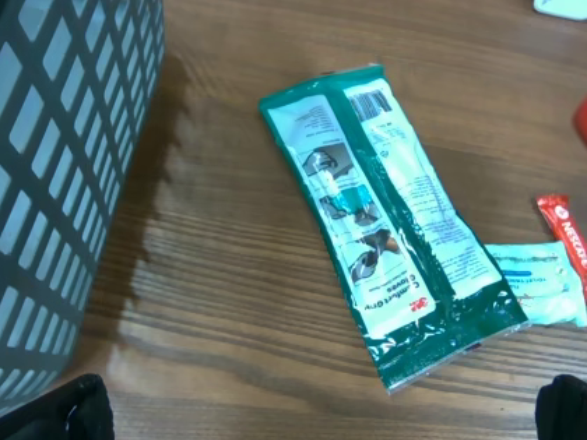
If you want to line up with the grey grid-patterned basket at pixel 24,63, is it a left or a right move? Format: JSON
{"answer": "left"}
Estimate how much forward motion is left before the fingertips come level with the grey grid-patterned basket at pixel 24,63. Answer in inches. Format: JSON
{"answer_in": 4.9}
